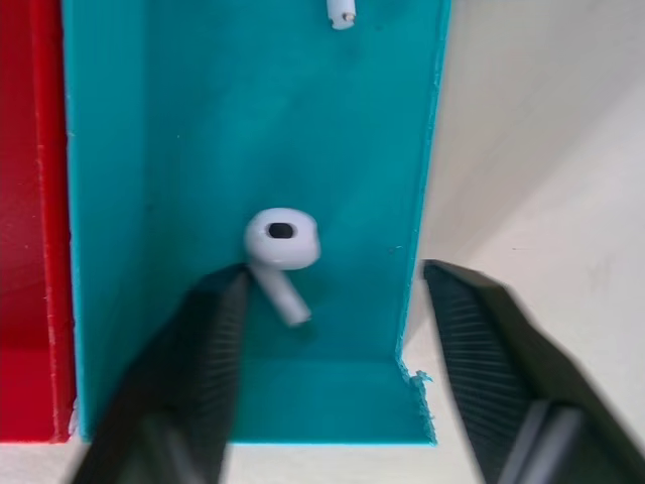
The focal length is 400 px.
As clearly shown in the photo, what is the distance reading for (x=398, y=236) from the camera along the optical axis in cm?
11.3

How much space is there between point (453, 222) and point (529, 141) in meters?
0.031

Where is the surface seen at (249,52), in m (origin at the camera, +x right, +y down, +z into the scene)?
(-0.017, -0.046, 0.097)

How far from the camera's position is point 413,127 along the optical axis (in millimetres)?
106

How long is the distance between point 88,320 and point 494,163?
0.107 meters

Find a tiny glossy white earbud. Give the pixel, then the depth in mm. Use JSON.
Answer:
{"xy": [280, 243], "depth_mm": 101}

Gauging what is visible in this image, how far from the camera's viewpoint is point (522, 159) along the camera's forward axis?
11.4 centimetres

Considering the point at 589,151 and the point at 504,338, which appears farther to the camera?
the point at 589,151

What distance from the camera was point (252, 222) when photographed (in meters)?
0.107

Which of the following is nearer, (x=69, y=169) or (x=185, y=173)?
(x=69, y=169)

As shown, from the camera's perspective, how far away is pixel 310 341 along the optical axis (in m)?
0.115

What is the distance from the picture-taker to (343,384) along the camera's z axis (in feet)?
0.360

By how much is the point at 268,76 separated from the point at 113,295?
0.213 feet

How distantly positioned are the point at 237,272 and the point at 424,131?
6.1cm

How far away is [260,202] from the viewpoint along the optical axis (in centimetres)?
10.8

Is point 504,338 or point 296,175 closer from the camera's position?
point 504,338

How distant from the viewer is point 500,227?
11.9 centimetres

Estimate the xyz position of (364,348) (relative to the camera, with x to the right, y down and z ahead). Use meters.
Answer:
(0.013, 0.030, 0.118)
